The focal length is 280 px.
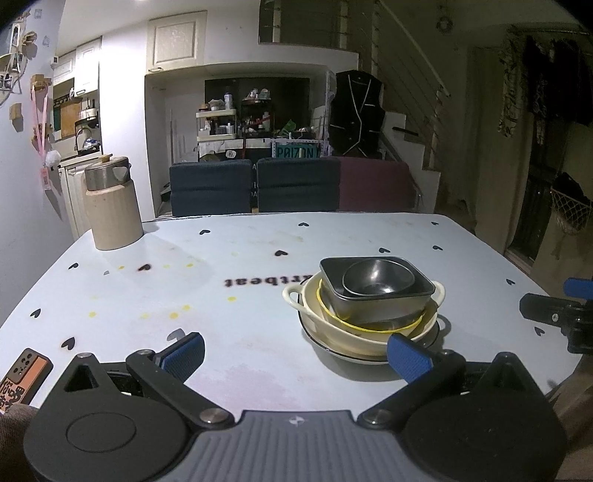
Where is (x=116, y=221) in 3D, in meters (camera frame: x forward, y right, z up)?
(0.560, -0.430, 0.120)

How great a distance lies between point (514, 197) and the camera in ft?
6.58

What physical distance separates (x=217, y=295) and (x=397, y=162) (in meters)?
2.13

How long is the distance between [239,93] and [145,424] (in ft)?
8.06

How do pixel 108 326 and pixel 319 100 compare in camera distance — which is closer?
pixel 108 326

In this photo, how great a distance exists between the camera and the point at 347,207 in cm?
206.0

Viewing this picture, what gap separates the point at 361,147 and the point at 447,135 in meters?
1.12

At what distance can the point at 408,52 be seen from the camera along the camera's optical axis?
5.462 feet

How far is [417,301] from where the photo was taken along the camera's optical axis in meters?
0.31

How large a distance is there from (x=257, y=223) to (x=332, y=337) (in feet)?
1.61

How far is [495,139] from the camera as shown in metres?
2.06

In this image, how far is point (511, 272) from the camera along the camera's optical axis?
1.817 feet

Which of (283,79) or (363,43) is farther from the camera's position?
(283,79)

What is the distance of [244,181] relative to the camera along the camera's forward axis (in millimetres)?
1069

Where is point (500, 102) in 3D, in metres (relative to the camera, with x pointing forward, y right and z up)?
(1.790, 2.033, 1.672)

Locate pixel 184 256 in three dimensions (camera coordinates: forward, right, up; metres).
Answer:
(0.571, -0.244, 0.032)

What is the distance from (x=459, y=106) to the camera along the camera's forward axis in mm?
2168

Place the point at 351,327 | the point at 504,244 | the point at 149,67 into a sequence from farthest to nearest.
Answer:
the point at 504,244
the point at 149,67
the point at 351,327

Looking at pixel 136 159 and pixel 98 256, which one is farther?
pixel 136 159

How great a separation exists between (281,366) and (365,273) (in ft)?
0.56

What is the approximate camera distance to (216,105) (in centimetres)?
187.0

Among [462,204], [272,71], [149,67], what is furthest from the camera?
[462,204]

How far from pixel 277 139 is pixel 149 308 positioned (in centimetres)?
193.6
